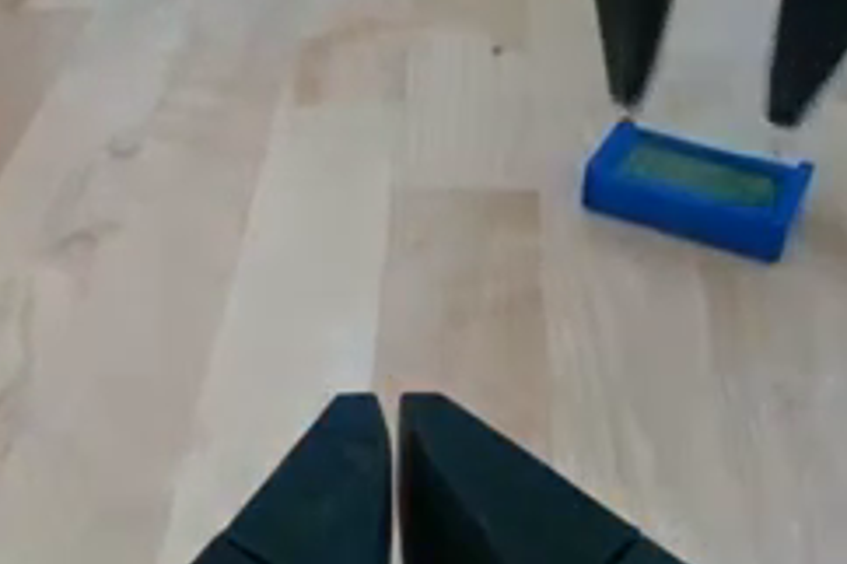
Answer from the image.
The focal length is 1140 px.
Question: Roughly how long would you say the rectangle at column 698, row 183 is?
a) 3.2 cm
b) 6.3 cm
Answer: b)

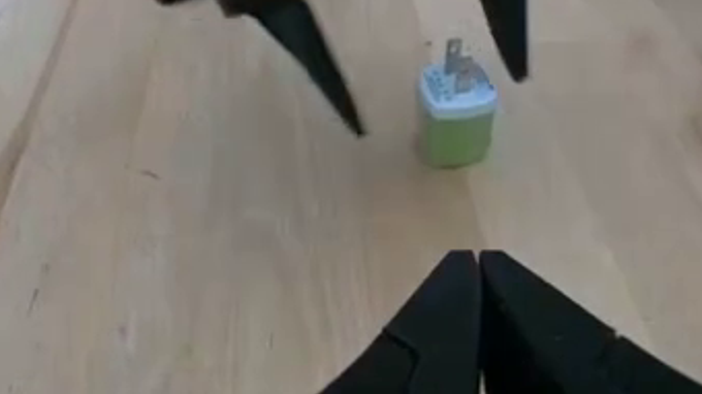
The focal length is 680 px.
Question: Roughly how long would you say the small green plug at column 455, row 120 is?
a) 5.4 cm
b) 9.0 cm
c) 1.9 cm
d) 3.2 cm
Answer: a)

